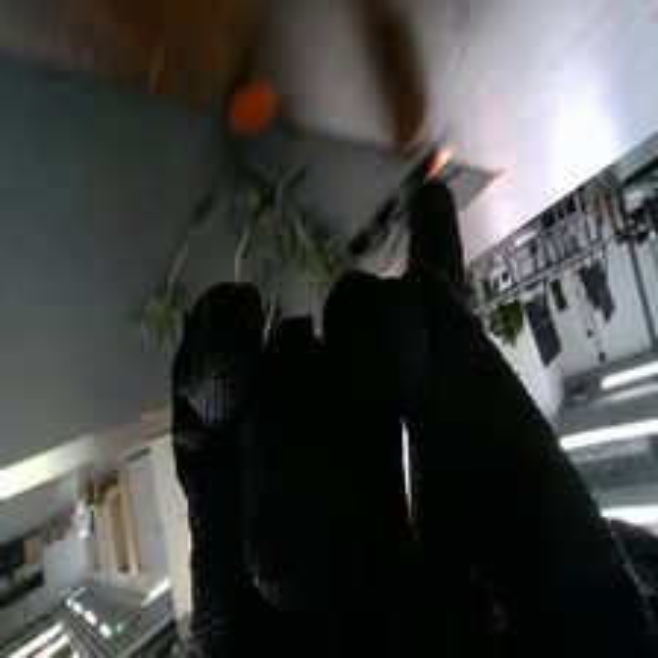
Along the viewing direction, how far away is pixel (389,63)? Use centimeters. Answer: 10 cm
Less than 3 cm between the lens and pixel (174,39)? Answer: no
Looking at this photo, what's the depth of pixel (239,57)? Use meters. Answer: 0.08 m
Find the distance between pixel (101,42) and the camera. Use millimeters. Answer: 63 mm
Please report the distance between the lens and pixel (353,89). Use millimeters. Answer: 103 mm
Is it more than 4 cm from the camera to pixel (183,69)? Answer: yes
